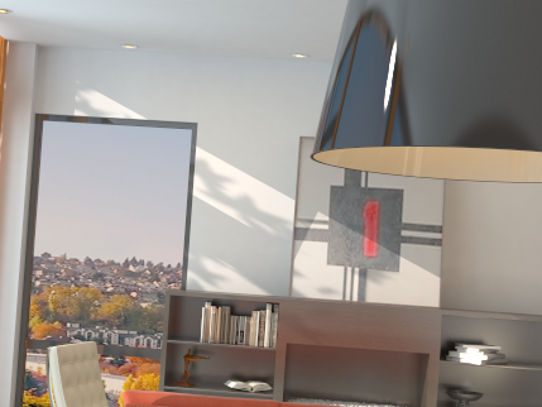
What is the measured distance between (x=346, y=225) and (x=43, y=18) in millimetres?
2908

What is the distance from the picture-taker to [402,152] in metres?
2.19

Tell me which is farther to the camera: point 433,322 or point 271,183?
point 271,183

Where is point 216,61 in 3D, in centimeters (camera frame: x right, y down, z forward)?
(-46, -120, 952)

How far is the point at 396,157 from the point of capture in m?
2.19

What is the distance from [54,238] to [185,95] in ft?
5.44

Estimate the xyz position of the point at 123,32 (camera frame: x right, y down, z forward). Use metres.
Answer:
(-1.16, -1.34, 8.74)

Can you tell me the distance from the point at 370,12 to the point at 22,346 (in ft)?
26.7

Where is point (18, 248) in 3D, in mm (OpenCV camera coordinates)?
(-2132, 378, 9338)

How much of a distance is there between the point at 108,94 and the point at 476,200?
3224 mm

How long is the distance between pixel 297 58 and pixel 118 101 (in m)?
1.56

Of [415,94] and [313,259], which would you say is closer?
[415,94]

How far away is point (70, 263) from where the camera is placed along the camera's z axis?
953cm

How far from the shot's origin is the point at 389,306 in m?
8.69

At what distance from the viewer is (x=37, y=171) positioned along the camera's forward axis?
9553mm

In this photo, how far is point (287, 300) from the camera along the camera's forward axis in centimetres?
871

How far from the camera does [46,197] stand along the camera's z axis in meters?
9.57

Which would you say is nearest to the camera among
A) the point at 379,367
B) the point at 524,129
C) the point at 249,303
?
the point at 524,129

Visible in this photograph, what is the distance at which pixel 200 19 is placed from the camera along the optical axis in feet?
26.6

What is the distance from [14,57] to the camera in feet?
31.0

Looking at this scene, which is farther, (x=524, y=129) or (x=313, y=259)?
(x=313, y=259)

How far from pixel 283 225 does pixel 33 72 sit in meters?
2.48

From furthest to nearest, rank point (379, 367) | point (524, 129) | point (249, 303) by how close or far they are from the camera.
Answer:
point (249, 303), point (379, 367), point (524, 129)
